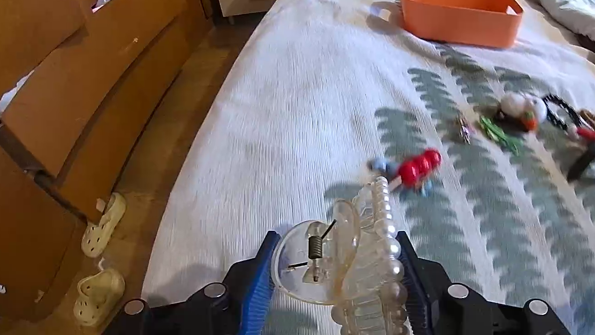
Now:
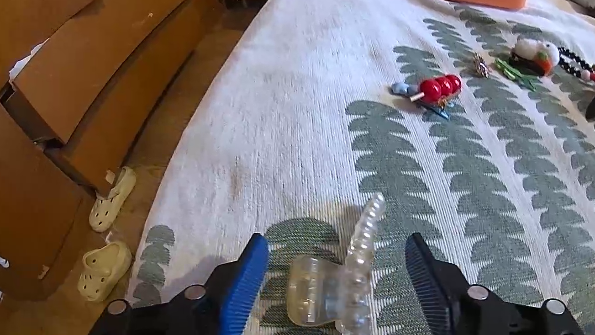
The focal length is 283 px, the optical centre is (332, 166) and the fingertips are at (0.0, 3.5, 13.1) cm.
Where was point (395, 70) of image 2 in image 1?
[375, 140]
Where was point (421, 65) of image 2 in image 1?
[402, 131]
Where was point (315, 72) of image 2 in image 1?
[295, 148]
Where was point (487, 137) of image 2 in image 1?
[462, 215]
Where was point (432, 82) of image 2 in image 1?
[411, 165]
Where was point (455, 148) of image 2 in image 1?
[430, 231]
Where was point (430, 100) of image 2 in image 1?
[407, 184]
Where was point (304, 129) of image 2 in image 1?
[285, 217]
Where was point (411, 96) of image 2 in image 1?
[389, 180]
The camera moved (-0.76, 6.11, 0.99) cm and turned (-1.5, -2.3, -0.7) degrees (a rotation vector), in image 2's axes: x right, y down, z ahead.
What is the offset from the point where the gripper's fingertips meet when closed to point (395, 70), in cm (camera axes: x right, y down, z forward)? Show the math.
Match in image 1: (375, 140)
Lens distortion: too large to triangulate
Depth ≈ 25.5 cm
Right of the camera ≈ 6.0 cm
Down from the camera ≈ -9.2 cm
From the fingertips = (right, down, depth) - fingertips = (6.0, -9.2, 25.5) - (0.0, 3.5, 13.1) = (6.0, -12.7, 12.4) cm
Between the fingers? no
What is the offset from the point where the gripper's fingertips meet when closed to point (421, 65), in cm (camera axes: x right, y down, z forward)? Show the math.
Match in image 1: (402, 131)
Lens distortion: too large to triangulate
Depth ≈ 25.8 cm
Right of the camera ≈ 8.8 cm
Down from the camera ≈ -10.0 cm
From the fingertips = (right, down, depth) - fingertips = (8.8, -10.0, 25.8) - (0.0, 3.5, 13.1) = (8.8, -13.5, 12.7) cm
Between the fingers? no
